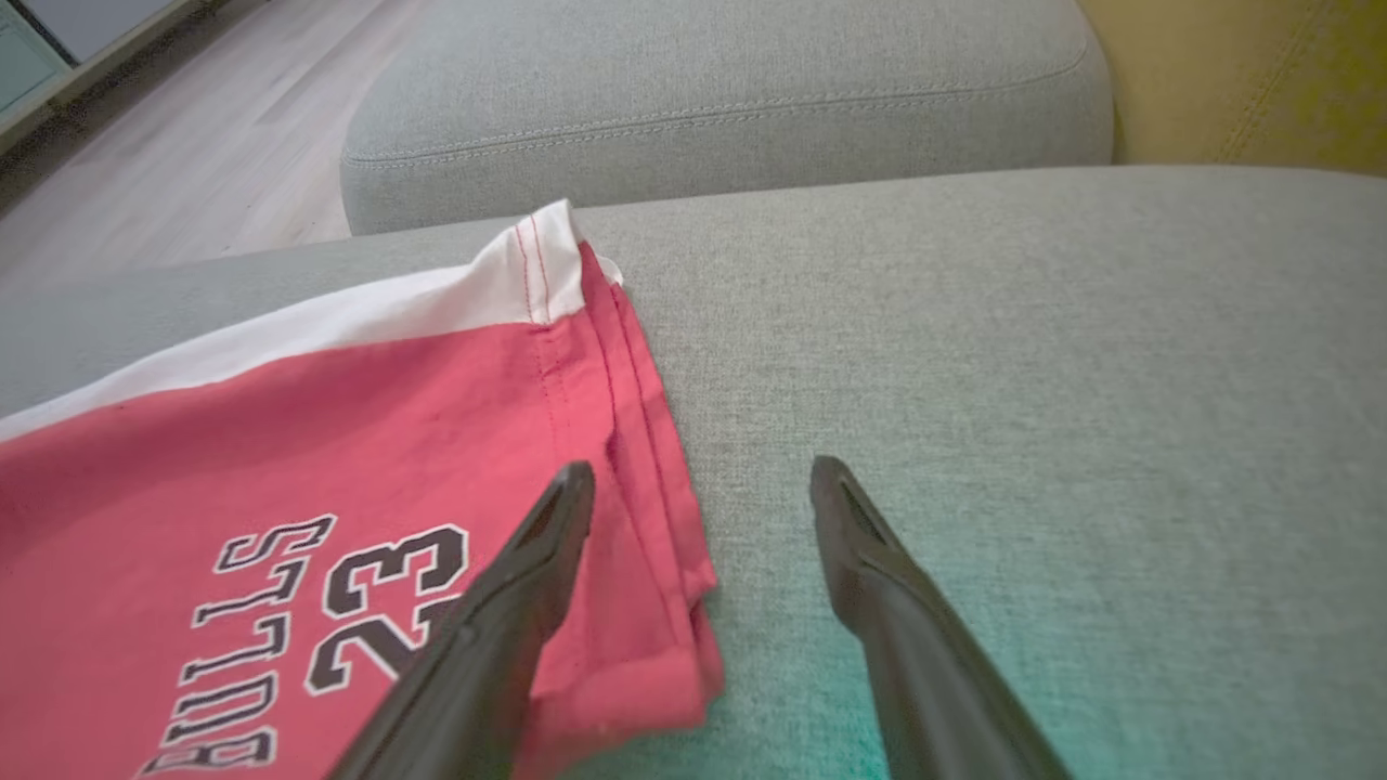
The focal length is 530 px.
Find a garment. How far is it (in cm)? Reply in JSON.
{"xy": [267, 494], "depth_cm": 13.2}
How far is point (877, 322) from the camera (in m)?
0.155
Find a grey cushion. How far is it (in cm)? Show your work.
Pixel: (604, 101)
Endpoints: (352, 121), (1099, 50)
Span in the image = sqrt((1099 - 352)^2 + (121 - 50)^2) = 750 px
Physical span ≈ 50.4 cm
Depth = focal length * physical span / span in the image = 530 * 50.4 / 750 = 35.6 cm
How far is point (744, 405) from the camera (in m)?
0.142
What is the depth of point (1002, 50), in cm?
30.4
